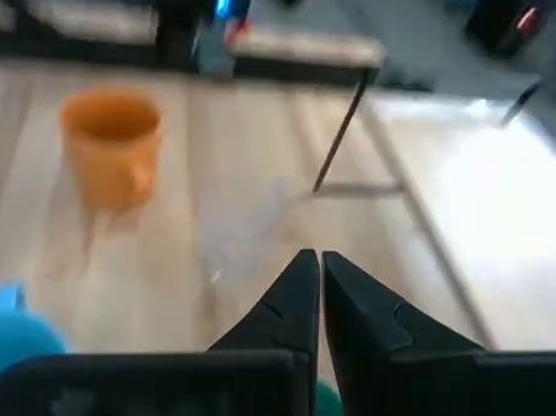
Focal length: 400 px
Gust hitting the orange mug on its outward-facing side: would it move left or right in the photo? Right.
Which side of the frame, right or left, holds the orange mug? Left.
